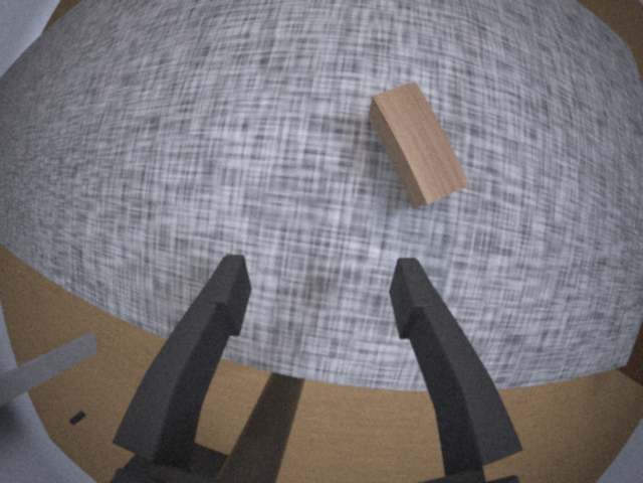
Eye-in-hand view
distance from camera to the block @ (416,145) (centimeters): 15.0
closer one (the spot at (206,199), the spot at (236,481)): spot at (206,199)
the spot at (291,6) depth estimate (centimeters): 18.4
